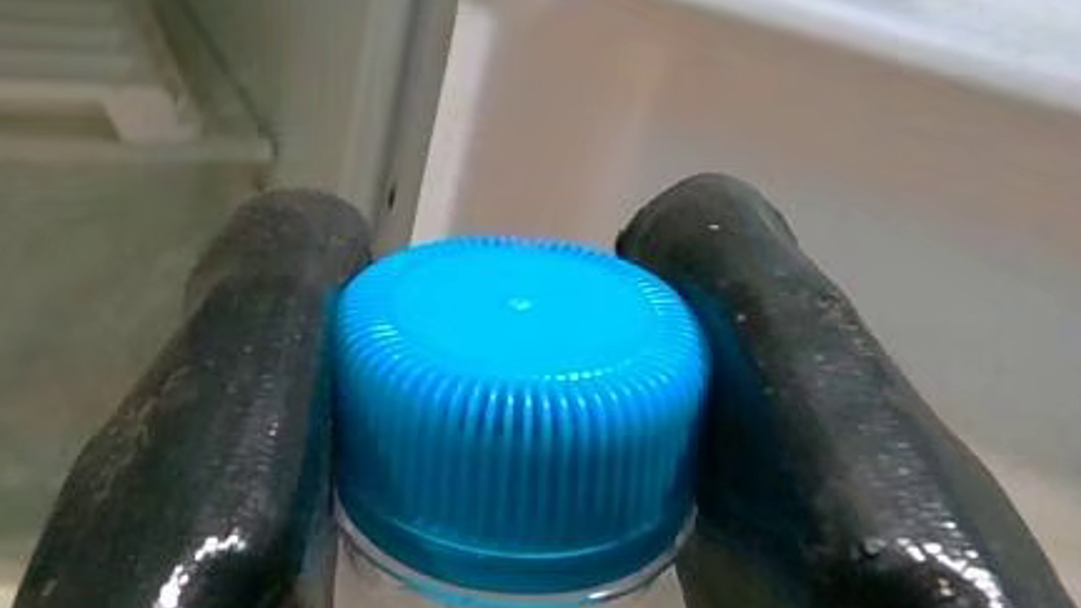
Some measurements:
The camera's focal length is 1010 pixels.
### How far should the jaws open to grab the blue cap in cm? Digits only.
2.5

